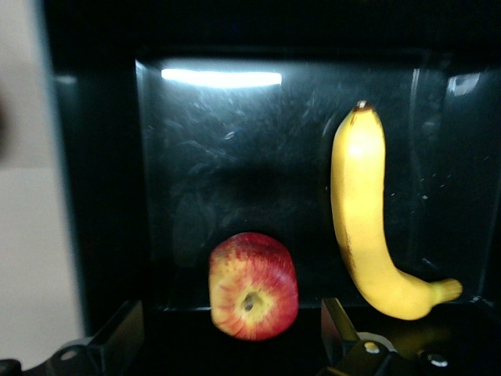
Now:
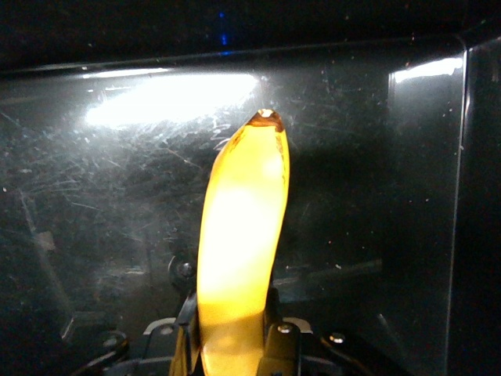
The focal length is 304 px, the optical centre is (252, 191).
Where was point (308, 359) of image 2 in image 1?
on the gripper
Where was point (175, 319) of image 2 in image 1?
on the gripper
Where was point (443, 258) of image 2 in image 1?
[485, 227]
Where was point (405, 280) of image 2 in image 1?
[458, 237]
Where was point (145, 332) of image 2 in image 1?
on the gripper
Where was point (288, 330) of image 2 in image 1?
on the gripper
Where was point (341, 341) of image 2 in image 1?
on the gripper
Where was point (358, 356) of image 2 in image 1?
on the gripper
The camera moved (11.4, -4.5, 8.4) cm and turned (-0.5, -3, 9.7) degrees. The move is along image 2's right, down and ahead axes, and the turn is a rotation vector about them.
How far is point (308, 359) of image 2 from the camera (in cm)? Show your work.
Match in image 1: it moves with the camera, so can't triangulate
Estimated depth ≈ 10.5 cm
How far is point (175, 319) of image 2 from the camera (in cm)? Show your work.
Match in image 1: it moves with the camera, so can't triangulate
Estimated depth ≈ 13.0 cm
